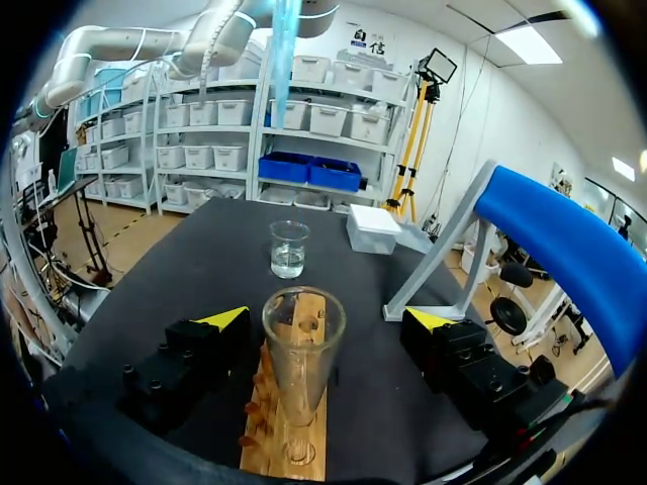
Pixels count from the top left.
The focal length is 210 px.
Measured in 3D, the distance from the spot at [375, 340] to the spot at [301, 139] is 214 cm.
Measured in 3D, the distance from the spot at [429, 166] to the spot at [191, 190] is 253 cm.
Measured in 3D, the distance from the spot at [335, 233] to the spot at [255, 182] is 145 cm.
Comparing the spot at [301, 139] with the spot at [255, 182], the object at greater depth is the spot at [301, 139].
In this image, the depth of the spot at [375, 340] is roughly 28 cm.
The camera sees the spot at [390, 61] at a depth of 160 cm.
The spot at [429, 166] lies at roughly 214 cm from the camera.
